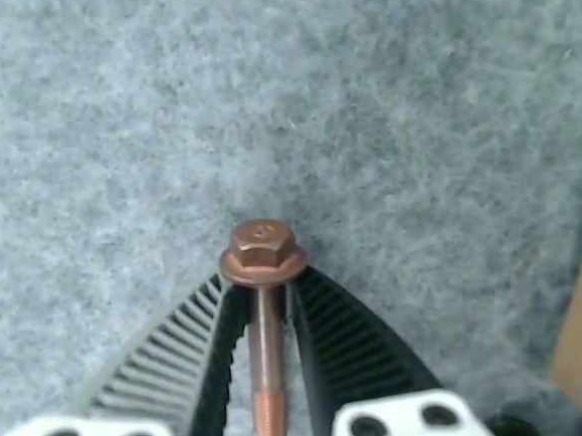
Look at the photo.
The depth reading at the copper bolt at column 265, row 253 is 4.2 in.
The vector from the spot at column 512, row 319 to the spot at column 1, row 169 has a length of 5.6 in.
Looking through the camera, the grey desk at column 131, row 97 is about 4.5 in away.
